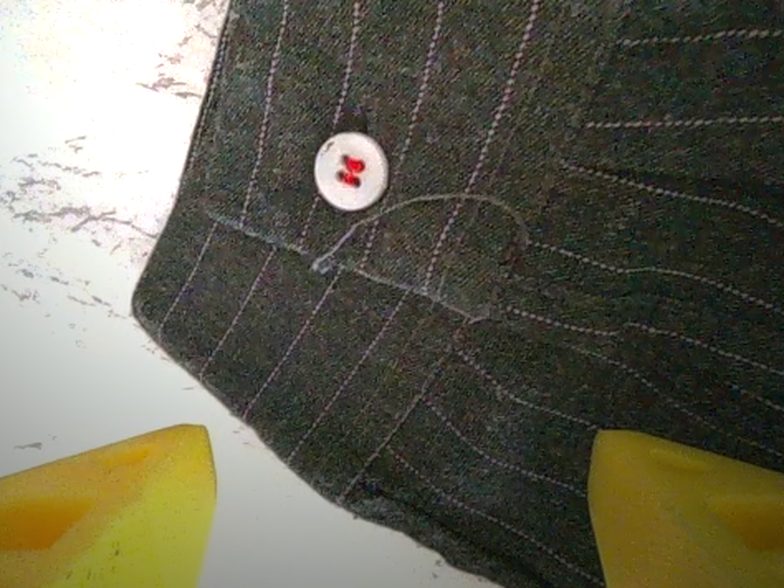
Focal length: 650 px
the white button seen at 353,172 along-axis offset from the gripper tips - 2.2 cm
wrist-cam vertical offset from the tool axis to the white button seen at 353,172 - up: 3.6 cm
